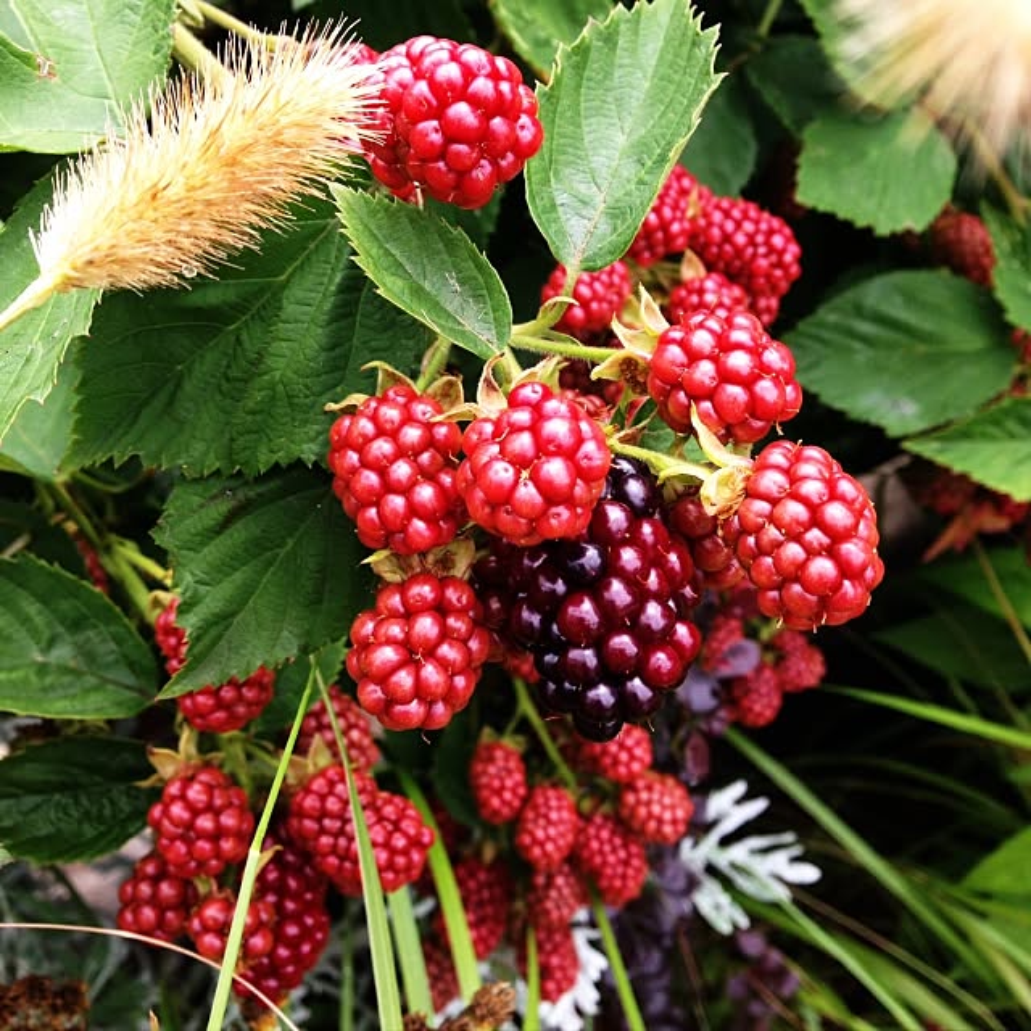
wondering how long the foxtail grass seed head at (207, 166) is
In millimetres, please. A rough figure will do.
41 mm
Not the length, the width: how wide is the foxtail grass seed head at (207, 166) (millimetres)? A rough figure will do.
19 mm
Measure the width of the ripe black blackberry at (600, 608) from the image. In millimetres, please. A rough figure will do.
25 mm
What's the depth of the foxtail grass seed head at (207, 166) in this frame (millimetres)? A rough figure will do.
168 mm
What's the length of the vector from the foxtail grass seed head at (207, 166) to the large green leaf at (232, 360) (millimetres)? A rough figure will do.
40 mm
